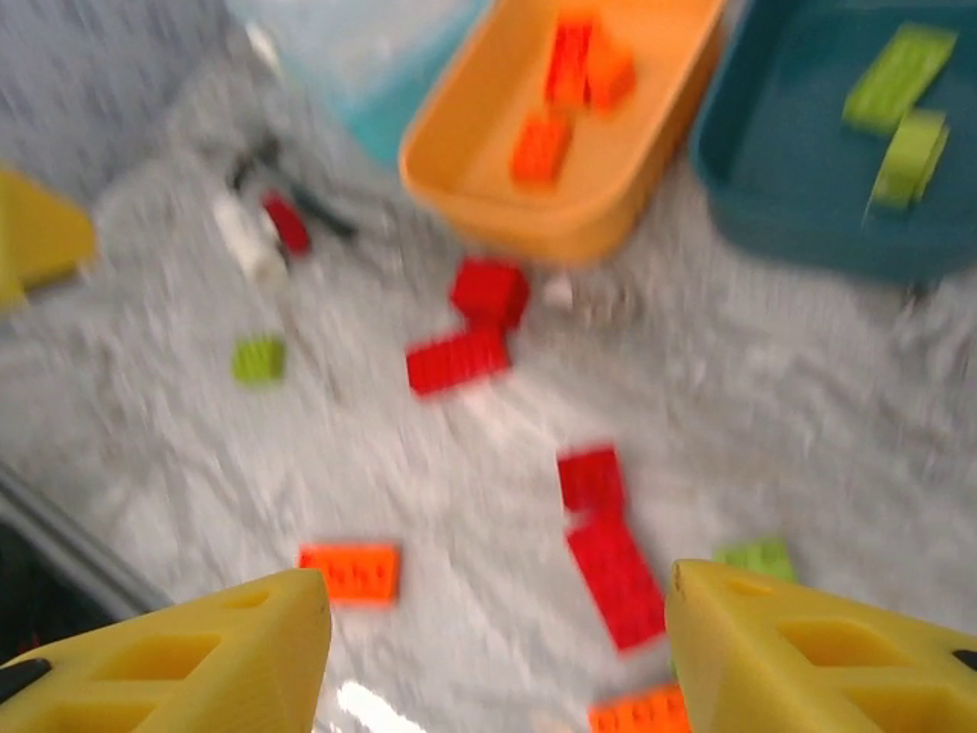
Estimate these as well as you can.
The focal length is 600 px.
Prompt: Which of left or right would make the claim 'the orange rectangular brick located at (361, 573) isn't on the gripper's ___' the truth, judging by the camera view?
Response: Right

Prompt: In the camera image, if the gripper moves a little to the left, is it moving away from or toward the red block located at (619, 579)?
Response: Away from

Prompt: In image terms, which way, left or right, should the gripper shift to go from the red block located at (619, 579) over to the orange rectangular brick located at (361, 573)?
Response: Left

